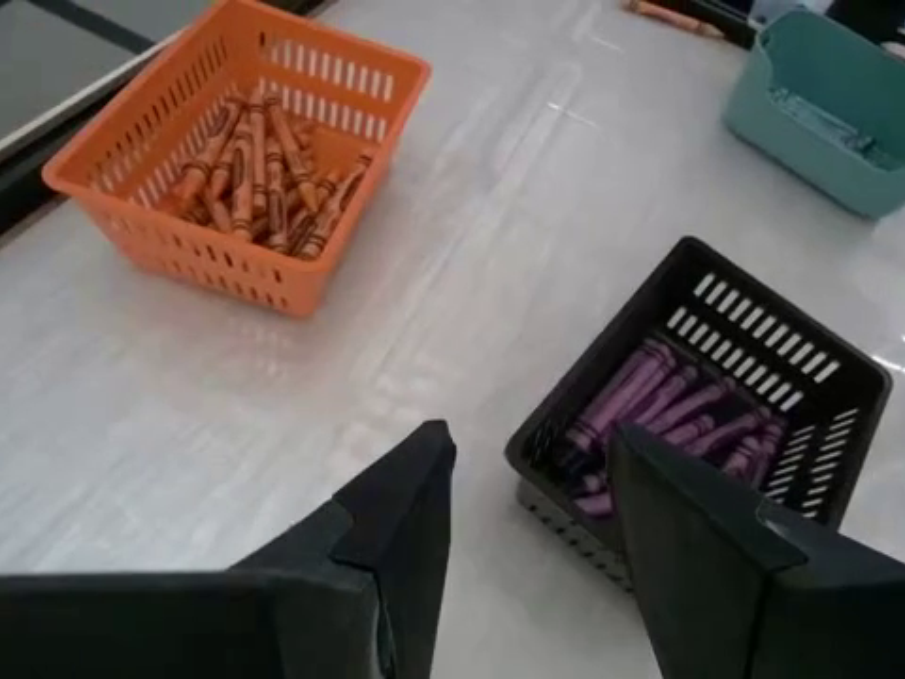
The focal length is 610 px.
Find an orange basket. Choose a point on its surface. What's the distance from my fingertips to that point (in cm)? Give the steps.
Where the fingertips would meet: at (530, 451), depth ≈ 11.0 cm
Orange basket: at (347, 83), depth ≈ 33.3 cm
Forward = object depth - fingertip depth = 33.3 - 11.0 = 22.3 cm
Right of the fingertips ≈ -7.9 cm
Down from the fingertips ≈ -16.1 cm
Distance = √(forward² + right² + down²) = √(22.3² + (-7.9)² + (-16.1)²) = 28.6 cm
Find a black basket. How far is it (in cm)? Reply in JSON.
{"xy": [724, 319], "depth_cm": 30.6}
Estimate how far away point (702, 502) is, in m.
0.07
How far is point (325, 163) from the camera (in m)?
0.34
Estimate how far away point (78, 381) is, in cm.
25.3
